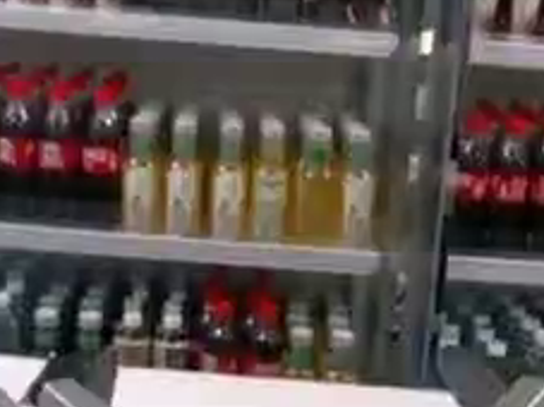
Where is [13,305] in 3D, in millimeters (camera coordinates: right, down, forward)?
(-437, 171, 1324)

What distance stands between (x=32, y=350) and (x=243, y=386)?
2.779 ft

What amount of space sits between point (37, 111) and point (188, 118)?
0.824 feet

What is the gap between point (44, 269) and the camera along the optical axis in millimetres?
1515

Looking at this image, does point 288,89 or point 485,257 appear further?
point 288,89

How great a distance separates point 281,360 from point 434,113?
49.2 centimetres

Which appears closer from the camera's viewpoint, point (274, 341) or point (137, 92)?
point (274, 341)

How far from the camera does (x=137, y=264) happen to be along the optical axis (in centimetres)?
154.8

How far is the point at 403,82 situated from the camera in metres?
1.276

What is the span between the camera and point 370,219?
1.335m

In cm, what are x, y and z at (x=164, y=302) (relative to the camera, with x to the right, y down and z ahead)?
(-20.0, 18.2, 146.1)

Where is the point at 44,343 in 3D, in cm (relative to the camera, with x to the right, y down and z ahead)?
(-38.3, 23.5, 132.3)

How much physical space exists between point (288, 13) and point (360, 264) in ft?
1.440

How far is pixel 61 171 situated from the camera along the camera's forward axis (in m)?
1.296

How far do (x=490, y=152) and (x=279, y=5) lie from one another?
1.422 ft

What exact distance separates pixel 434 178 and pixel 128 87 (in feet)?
1.951

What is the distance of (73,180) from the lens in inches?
51.60

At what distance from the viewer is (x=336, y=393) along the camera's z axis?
0.608 meters

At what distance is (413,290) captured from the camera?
125.3cm

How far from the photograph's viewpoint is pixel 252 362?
1349 millimetres
